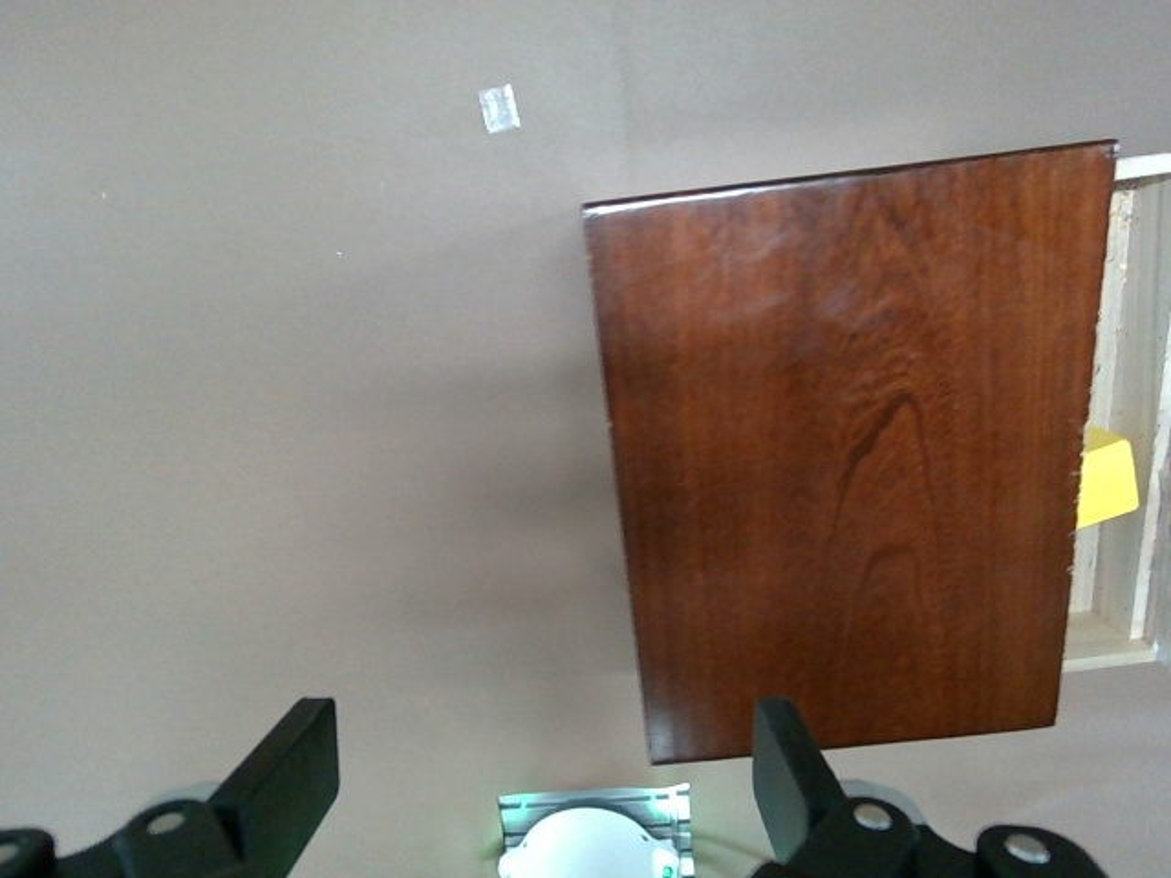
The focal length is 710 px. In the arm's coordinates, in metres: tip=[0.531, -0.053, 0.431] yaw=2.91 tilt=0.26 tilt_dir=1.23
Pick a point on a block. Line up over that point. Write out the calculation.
Block: pixel (1107, 476)
Where the gripper would land: (592, 339)
Offset right in the image ≈ 0.321 m
Offset up in the image ≈ -0.055 m
Image right, in the arm's axes = (cos(yaw), sin(yaw)) = (cos(2.91), sin(2.91)) = (-0.973, 0.230)
Image up, in the arm's axes = (-sin(yaw), cos(yaw)) = (-0.230, -0.973)
Move = offset right × image right + offset up × image up = 0.321 × (-0.973, 0.230) + (-0.055) × (-0.230, -0.973) = (-0.300, 0.127) m
New position = tip + move = (0.531, -0.053) + (-0.300, 0.127) = (0.231, 0.074) m
Length of the move = √((-0.300)² + 0.127²) = 0.326 m
Lined up to begin with (within 0.02 m)? 0.326 ≥ 0.02, so no
